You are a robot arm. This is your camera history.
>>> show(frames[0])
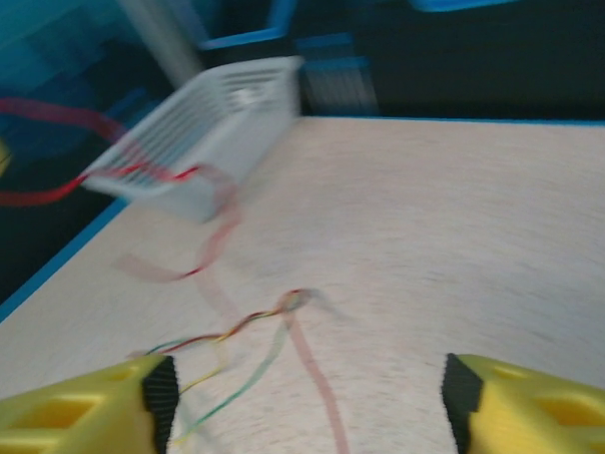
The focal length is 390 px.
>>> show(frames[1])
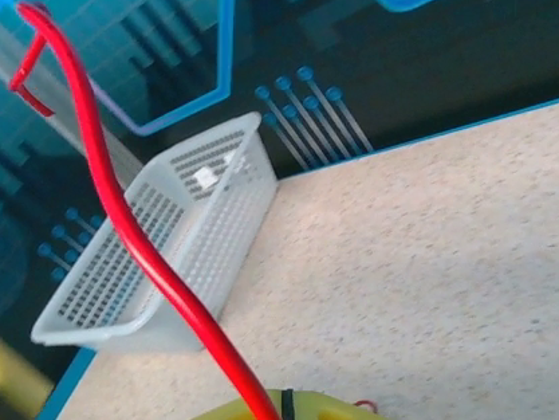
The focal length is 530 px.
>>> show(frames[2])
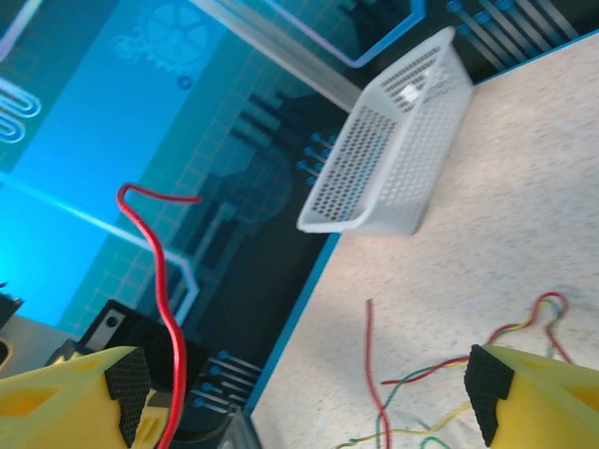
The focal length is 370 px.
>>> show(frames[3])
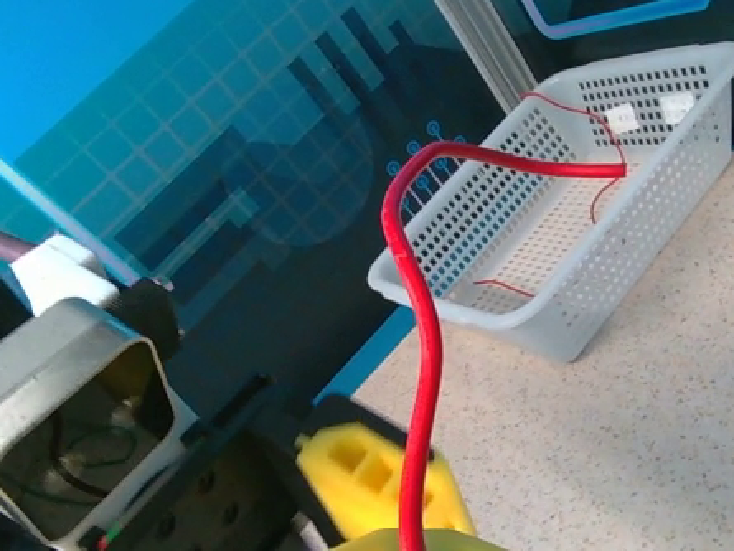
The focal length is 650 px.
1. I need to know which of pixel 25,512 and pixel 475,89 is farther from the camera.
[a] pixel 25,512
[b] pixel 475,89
[b]
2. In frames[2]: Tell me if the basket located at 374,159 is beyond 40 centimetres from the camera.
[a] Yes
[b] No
[a]
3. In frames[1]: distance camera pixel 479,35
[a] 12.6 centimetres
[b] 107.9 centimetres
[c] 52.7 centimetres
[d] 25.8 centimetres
[c]
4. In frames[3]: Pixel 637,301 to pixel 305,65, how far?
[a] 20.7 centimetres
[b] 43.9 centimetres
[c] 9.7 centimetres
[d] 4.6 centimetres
[b]
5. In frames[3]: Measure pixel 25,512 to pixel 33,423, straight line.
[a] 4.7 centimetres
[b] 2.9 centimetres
[b]
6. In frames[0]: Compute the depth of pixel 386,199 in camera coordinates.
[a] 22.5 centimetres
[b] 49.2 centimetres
[b]
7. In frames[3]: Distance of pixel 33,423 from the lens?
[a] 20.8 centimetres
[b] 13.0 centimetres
[b]
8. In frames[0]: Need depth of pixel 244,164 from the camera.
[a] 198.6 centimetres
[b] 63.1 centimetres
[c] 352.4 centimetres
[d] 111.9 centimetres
[b]
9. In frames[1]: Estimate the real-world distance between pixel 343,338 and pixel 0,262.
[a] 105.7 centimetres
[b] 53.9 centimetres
[b]
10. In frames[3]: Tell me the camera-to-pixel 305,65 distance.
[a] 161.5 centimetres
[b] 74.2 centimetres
[b]
